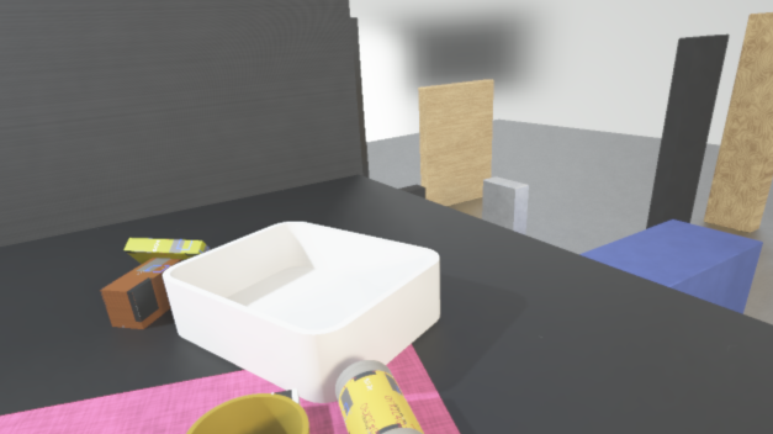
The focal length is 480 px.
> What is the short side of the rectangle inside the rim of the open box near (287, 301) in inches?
approximately 7.4 in
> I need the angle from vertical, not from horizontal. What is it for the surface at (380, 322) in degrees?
approximately 0°
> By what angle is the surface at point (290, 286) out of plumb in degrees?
approximately 90°
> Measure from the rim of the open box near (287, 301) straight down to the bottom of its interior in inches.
approximately 2.5 in
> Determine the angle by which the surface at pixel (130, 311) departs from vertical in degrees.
approximately 0°
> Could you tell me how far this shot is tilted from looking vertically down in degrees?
approximately 71°
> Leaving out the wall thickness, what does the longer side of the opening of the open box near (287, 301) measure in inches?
approximately 9.3 in
